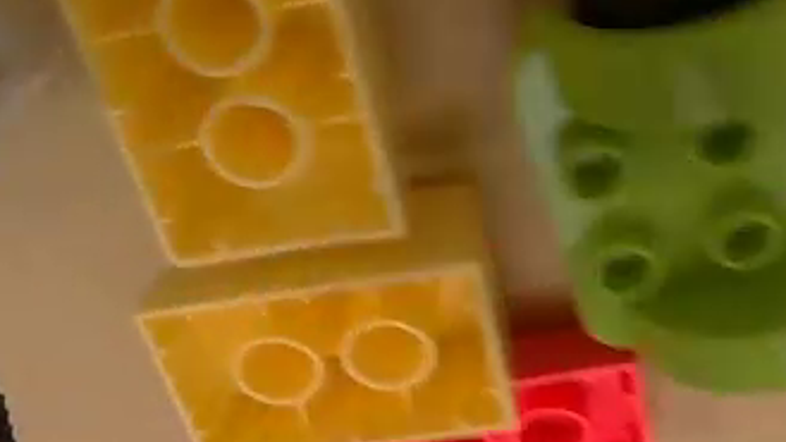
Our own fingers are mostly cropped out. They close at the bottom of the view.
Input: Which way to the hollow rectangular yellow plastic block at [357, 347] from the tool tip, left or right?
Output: left
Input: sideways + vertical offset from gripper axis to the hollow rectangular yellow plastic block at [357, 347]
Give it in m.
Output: left: 0.016 metres; down: 0.022 metres
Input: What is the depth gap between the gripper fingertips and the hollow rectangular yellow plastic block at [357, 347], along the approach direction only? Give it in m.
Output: 0.038 metres
